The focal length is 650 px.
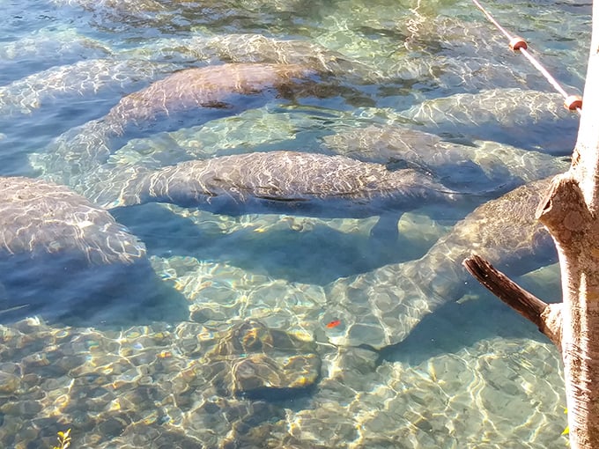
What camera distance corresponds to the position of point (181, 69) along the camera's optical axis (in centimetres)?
1012

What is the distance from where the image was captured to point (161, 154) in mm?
8156

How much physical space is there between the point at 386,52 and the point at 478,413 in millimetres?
7508

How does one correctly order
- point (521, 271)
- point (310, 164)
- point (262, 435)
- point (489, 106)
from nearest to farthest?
1. point (262, 435)
2. point (521, 271)
3. point (310, 164)
4. point (489, 106)

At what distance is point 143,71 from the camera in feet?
32.9

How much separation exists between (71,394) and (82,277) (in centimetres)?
131

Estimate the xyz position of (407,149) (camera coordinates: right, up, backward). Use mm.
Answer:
(1229, 857, -7398)

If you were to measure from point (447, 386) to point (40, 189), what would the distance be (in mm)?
4386

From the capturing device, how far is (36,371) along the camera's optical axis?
516 centimetres

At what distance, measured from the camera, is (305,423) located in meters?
4.80

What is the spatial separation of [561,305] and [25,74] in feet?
32.8

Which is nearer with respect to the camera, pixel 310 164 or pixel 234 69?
pixel 310 164

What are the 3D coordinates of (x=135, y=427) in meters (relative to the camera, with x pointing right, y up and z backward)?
(-1.19, -1.47, -4.71)

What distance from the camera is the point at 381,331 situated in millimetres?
5652

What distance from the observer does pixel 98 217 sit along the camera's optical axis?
625cm

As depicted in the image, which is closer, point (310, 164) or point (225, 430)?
point (225, 430)

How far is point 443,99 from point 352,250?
3501 mm

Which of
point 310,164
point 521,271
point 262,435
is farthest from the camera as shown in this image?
point 310,164

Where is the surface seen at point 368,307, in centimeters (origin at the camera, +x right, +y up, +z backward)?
(63, -76, -591)

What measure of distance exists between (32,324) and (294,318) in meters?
2.28

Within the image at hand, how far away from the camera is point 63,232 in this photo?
5926 millimetres

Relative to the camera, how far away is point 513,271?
587 cm

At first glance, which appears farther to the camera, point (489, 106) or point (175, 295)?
point (489, 106)
